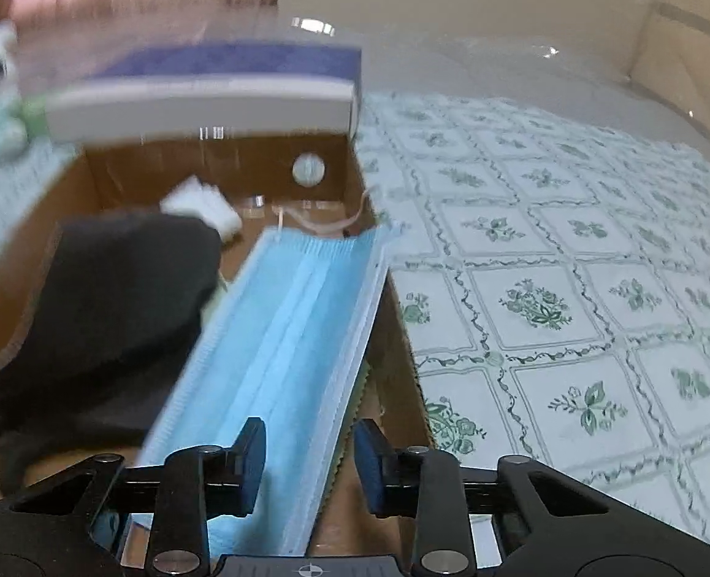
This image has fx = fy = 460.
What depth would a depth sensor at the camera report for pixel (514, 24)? 119.0 cm
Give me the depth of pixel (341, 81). 46.4 cm
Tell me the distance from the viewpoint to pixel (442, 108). 58.9 cm
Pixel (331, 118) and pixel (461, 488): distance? 40.6 cm
